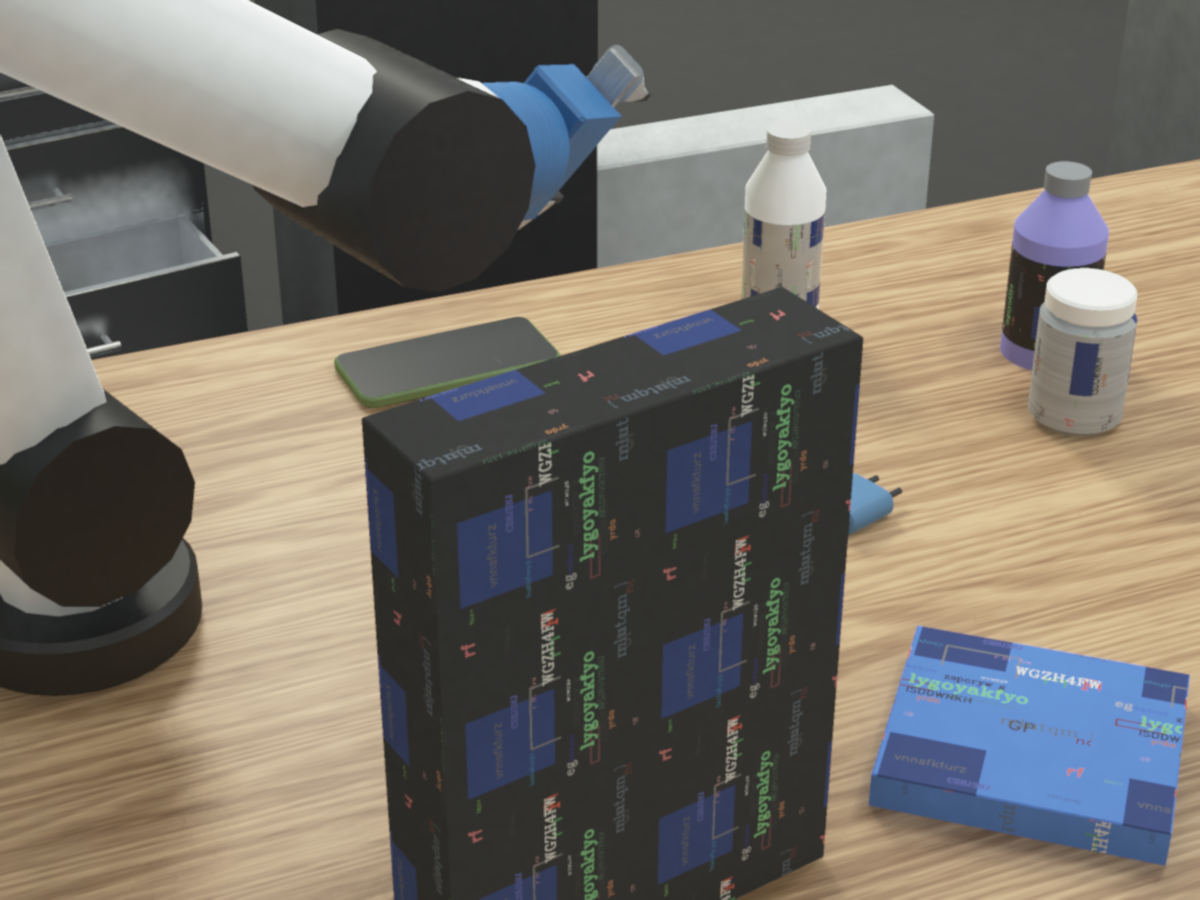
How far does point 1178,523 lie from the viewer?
126.1 centimetres

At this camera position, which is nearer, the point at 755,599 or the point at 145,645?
the point at 755,599

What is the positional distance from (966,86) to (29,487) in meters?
3.116

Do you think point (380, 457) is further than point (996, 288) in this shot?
No

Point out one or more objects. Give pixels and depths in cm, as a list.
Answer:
- box [617,611]: 84.9 cm
- bottle [1049,252]: 137.6 cm

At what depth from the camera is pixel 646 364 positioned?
837mm

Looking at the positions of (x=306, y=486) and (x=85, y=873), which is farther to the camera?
(x=306, y=486)

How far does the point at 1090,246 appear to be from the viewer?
1374 millimetres

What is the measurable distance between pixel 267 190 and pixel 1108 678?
1.661 ft

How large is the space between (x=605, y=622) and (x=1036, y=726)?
0.315 metres

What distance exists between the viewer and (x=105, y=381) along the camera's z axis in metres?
1.408

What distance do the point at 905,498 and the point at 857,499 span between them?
4.8 cm

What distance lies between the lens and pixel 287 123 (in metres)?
1.002

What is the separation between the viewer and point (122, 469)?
3.528 feet

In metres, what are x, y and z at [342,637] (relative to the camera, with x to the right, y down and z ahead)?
(-0.144, 0.105, 1.161)

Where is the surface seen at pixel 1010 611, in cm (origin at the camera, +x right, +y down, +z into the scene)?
(23.4, 9.2, 118.3)

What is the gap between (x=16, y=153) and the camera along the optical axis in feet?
8.387

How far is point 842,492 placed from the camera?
0.895 m
